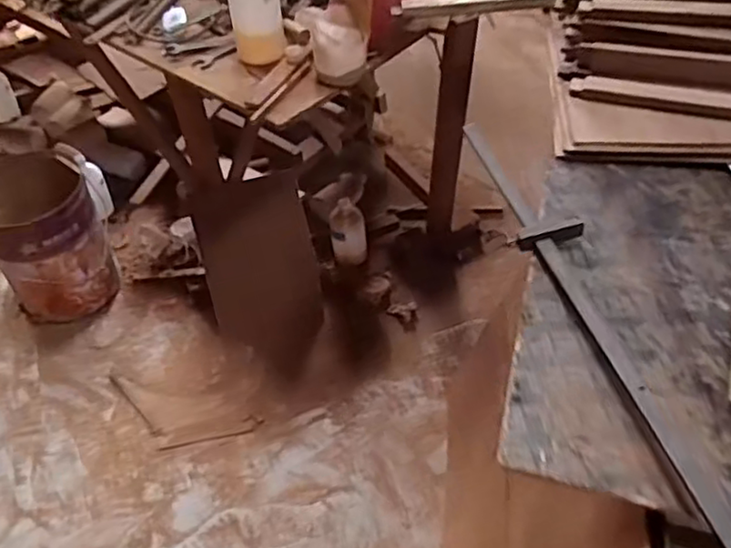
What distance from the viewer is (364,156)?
2.20 meters

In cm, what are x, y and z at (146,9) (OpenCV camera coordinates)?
(-46.9, -56.5, 140.8)

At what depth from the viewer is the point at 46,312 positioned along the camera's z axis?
1709 millimetres

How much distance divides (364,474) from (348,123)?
1.07 metres

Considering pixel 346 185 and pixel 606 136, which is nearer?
pixel 606 136

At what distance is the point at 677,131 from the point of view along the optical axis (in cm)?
93.4

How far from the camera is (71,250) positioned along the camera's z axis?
62.82 inches

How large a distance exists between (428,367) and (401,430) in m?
0.18

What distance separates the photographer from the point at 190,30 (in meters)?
1.38

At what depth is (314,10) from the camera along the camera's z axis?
4.442ft

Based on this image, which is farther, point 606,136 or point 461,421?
point 461,421

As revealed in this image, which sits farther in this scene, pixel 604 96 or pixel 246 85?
pixel 246 85

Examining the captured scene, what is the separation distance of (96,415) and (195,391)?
0.772ft

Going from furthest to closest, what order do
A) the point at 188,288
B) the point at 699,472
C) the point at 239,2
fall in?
the point at 188,288
the point at 239,2
the point at 699,472

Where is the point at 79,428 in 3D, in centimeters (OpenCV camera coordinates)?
(-67.7, 36.5, 155.3)

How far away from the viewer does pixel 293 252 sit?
1712 millimetres

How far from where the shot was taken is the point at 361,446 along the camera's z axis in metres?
1.49

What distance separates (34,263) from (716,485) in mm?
1493

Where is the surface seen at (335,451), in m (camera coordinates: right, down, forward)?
(-0.068, 0.397, 1.486)

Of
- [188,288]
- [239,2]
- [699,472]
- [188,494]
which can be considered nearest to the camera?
[699,472]

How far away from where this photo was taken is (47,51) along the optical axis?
2571 mm

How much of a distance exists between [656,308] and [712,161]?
276 mm

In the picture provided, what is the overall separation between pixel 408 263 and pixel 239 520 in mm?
778
